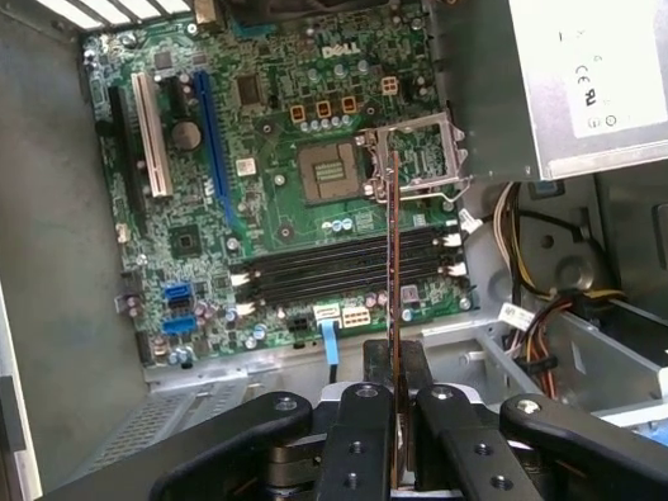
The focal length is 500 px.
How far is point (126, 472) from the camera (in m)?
0.09
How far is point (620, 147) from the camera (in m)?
0.22
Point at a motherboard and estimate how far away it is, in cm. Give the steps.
Pixel: (249, 138)
Edges: (111, 201), (463, 156)
Span in pixels = sqrt((463 - 111)^2 + (201 - 156)^2) = 355 px
Real span ≈ 25.0 cm
Depth = focal length * real span / span in pixels = 500 * 25.0 / 355 = 35.2 cm
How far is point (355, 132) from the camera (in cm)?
35.5
